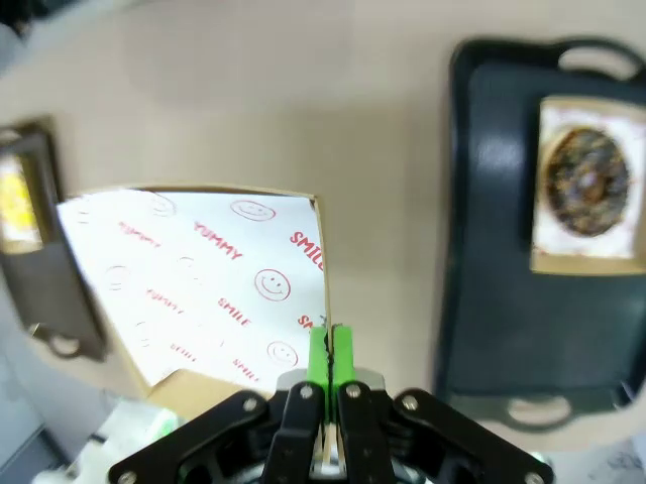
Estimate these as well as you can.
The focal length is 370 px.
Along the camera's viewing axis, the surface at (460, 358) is 0.367 metres out.
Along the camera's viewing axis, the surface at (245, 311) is 0.155 metres out.
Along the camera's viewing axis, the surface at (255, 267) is 0.144 metres out.
